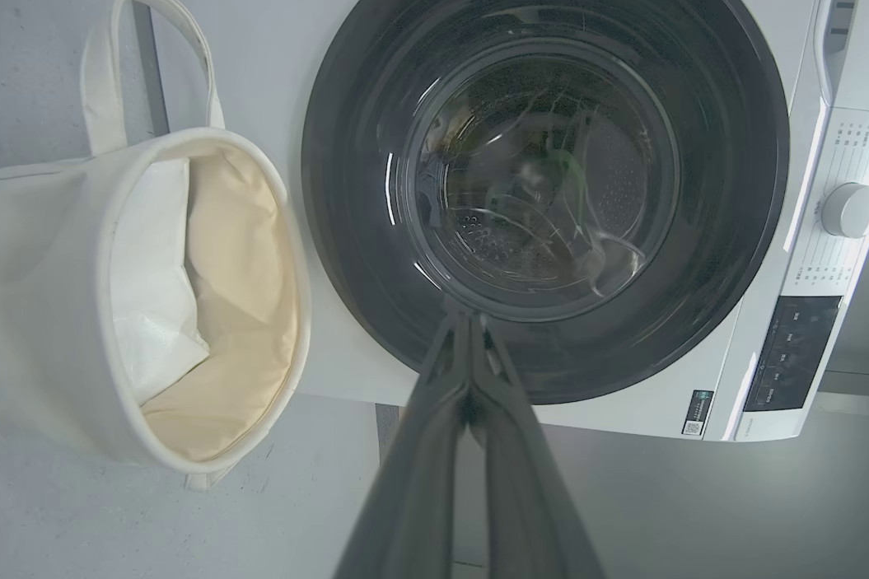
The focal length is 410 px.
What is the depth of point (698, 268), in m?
0.418
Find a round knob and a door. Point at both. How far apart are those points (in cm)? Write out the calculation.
Round knob: pixel (847, 211), depth ≈ 39.5 cm
Door: pixel (728, 157), depth ≈ 39.1 cm
Difference in the image plane ≈ 13.9 cm
Depth difference = 39.5 - 39.1 = 0.4 cm
Distance = √(difference in the image plane² + depth difference²) = √(13.9² + 0.4²) = 13.9 cm
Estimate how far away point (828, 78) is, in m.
0.376
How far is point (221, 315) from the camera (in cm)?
41.0
